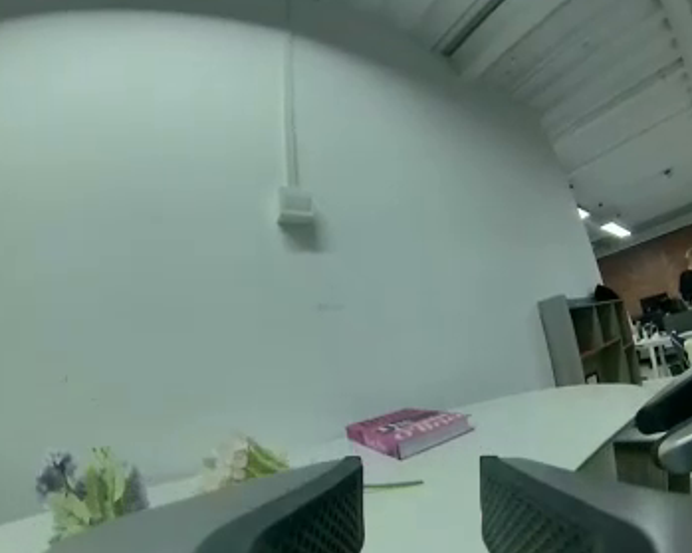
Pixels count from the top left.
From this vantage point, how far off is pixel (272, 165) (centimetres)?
About 82.3 centimetres
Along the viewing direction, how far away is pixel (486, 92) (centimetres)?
About 154.9 centimetres
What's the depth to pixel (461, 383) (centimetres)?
About 85.5 centimetres
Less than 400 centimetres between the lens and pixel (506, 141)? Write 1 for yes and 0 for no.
1
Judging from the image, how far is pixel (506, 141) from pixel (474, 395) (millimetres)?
About 1386 millimetres
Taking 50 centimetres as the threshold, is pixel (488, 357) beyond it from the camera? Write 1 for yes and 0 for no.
1
